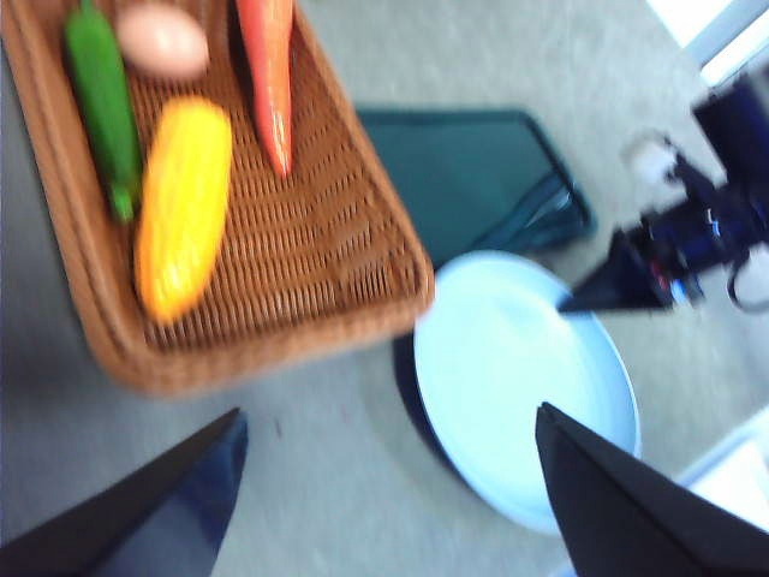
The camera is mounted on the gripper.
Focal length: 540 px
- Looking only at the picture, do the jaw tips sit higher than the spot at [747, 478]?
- Yes.
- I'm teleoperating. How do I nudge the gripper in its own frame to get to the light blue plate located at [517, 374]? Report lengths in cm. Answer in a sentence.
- Move the gripper 9.6 centimeters to the right, 14.1 centimeters down and 27.1 centimeters forward.
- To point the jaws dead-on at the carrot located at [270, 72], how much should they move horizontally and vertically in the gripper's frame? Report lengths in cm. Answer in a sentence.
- Move the gripper 8.8 centimeters to the left and 7.9 centimeters up.
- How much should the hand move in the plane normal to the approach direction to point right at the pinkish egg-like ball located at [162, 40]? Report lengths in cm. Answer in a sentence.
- The gripper should go 15.4 centimeters to the left and 9.8 centimeters up.
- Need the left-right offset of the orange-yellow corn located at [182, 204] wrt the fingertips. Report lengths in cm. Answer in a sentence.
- The left/right gap between the gripper fingers and the orange-yellow corn located at [182, 204] measures 11.7 centimeters to the left.
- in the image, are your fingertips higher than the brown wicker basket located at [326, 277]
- No.
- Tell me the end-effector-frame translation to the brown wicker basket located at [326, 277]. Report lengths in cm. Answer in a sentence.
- It's 4.8 centimeters to the left, 5.4 centimeters down and 25.4 centimeters forward.
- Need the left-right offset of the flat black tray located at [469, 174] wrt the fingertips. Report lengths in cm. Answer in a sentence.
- The left/right gap between the gripper fingers and the flat black tray located at [469, 174] measures 7.1 centimeters to the right.
